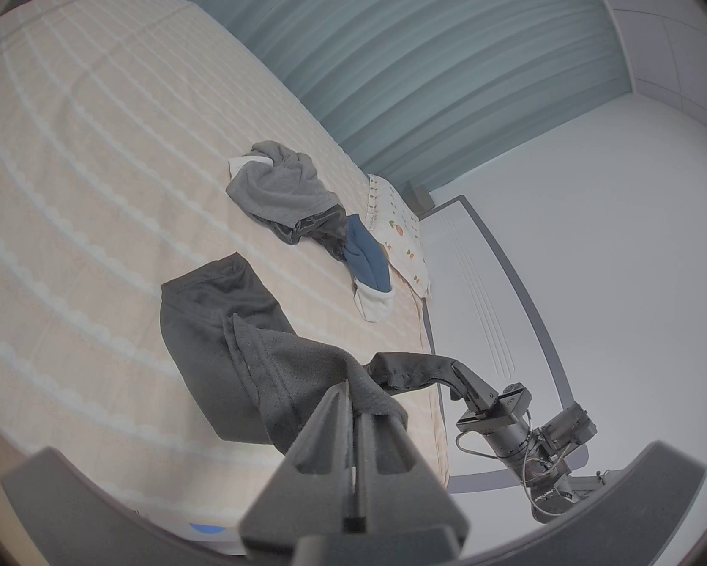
Tell me the distance from the viewpoint to pixel (x=184, y=365). [centimeters] Just the number. 19
How far into the scene is pixel (x=352, y=146), counting from the camera in centimeters? Just the number. 138
What depth would a depth sensor at the camera report for pixel (x=525, y=123) in centimeters? Just the number. 110
If you measured straight from pixel (x=525, y=123) to pixel (x=471, y=442) with a ruler, what would you get in centimeters? Just the number. 196
How far away does pixel (x=334, y=163) sit from the point where this was shot in centimeters? Just the number. 90
